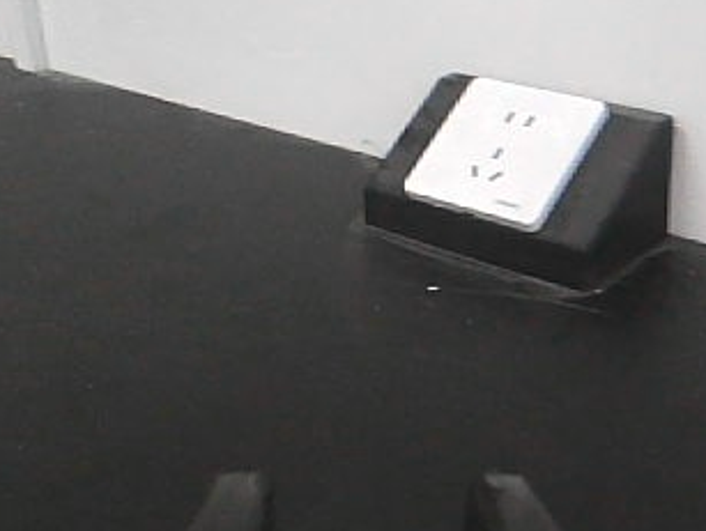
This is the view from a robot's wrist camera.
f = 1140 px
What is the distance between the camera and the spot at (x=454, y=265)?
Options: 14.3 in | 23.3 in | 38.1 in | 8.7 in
23.3 in
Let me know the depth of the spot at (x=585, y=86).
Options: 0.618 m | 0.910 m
0.618 m
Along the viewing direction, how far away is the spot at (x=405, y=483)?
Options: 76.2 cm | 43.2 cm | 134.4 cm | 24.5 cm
43.2 cm
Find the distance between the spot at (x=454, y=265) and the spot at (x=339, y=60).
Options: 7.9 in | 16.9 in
7.9 in
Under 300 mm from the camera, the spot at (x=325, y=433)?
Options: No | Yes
No
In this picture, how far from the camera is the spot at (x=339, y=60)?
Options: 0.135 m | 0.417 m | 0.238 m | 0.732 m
0.732 m
